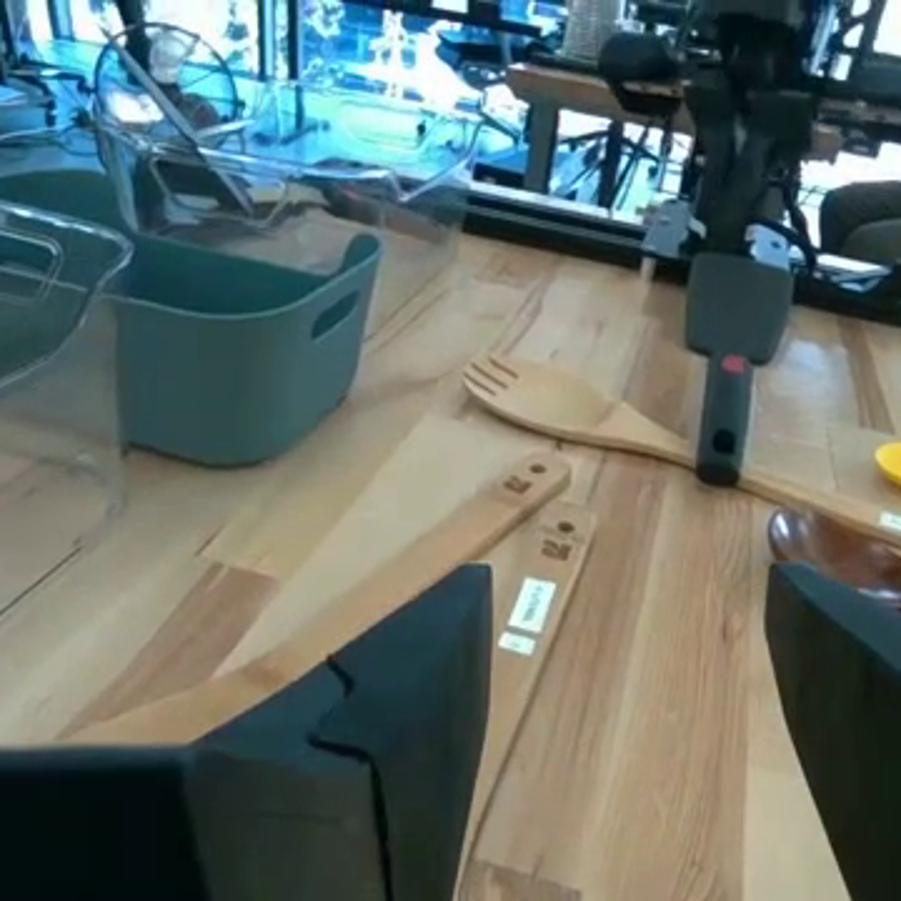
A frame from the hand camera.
### Are the jaws located left of the pale wooden spoon at (539, 396) in this frame? True or false?
False

### Is the gripper's fingertip position short of the pale wooden spoon at (539, 396) after moving 6 inches forward? True or false?
True

